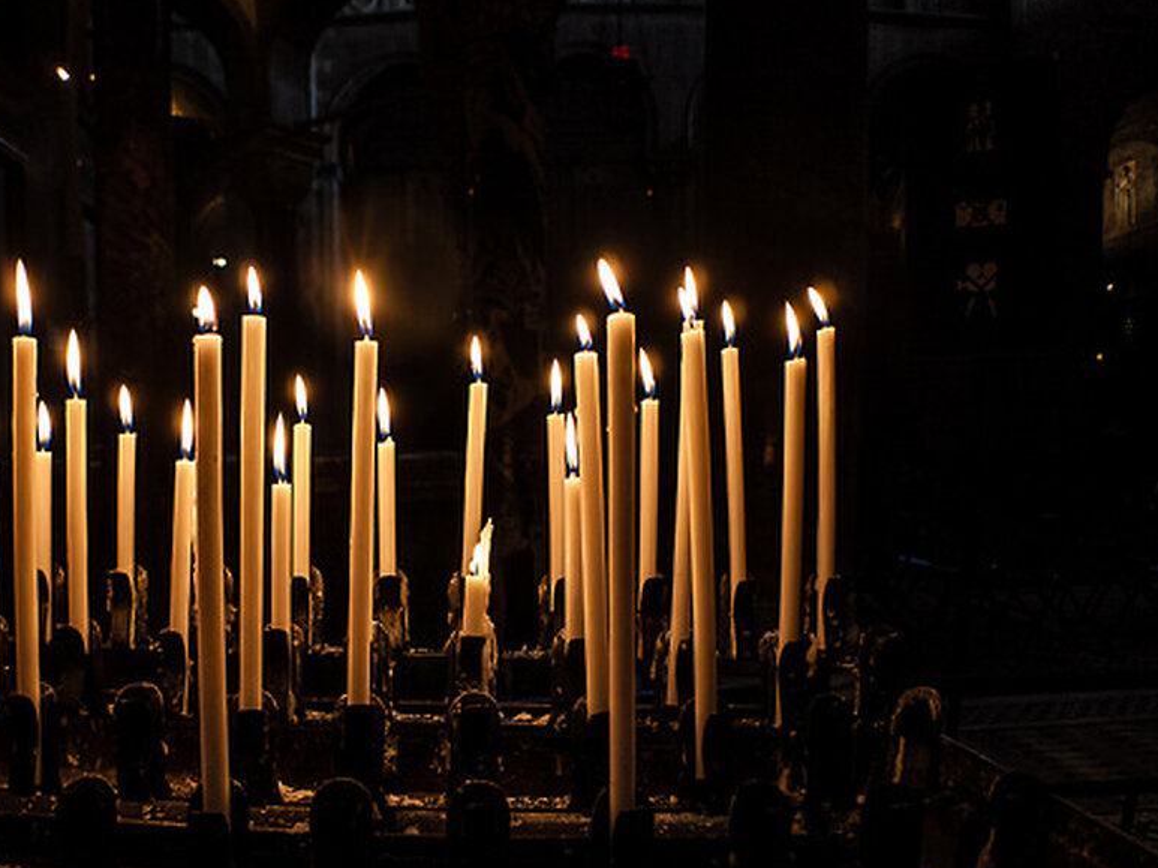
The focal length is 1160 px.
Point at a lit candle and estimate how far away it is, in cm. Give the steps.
Location: (620, 544)
Edge pixels: (602, 260), (620, 808)
Size in the image = √((620 - 602)² + (808 - 260)²) = 548 px
Physical size ≈ 23.5 cm
Depth = focal length · physical size / size in the image = 1160 · 23.5 / 548 = 49.7 cm
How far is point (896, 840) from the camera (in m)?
0.462
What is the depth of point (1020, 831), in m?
0.455
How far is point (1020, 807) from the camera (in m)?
0.454
